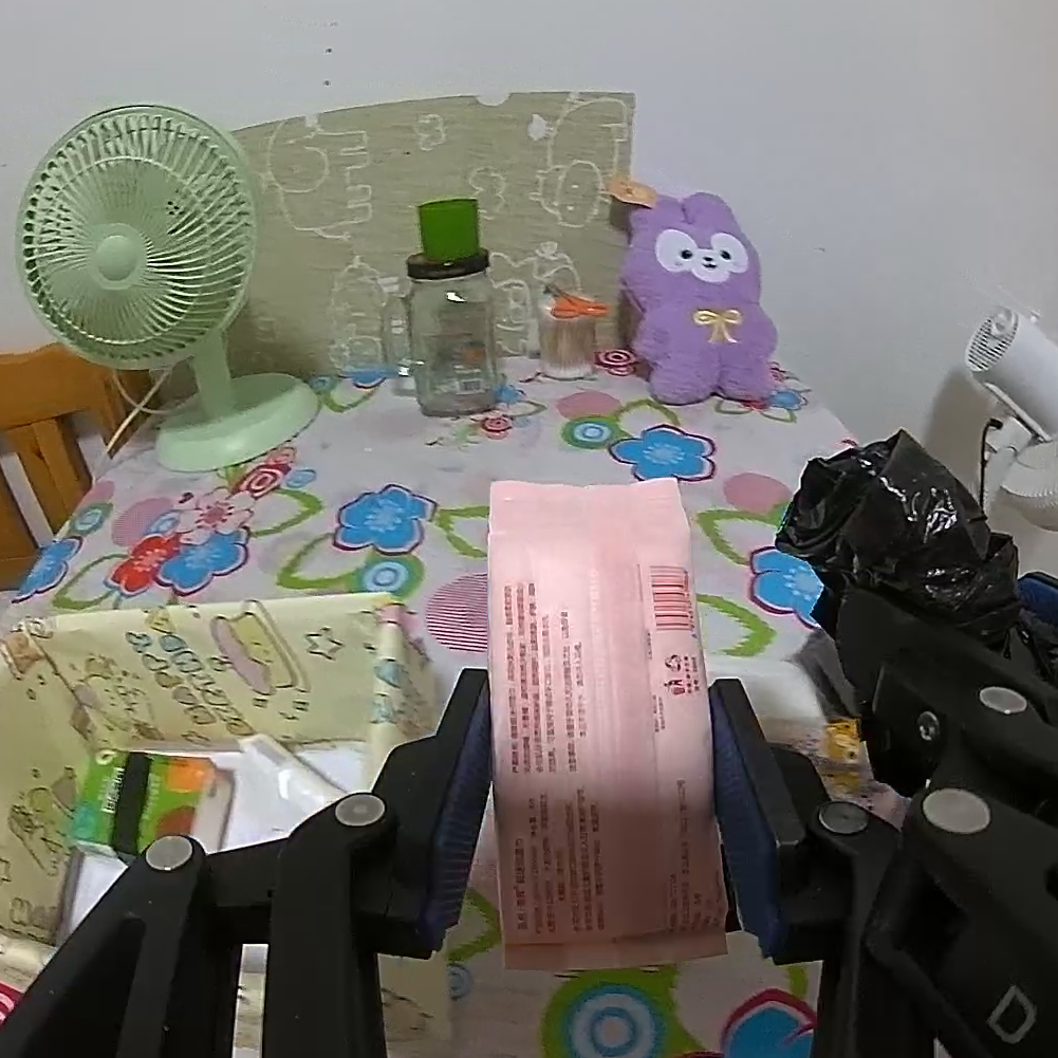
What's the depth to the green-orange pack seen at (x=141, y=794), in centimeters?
21.7
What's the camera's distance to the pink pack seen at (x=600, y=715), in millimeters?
108
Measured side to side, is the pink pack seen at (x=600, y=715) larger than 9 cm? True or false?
False.
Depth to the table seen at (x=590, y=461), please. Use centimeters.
50.5
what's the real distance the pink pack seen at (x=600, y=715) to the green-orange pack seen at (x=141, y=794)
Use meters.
0.244
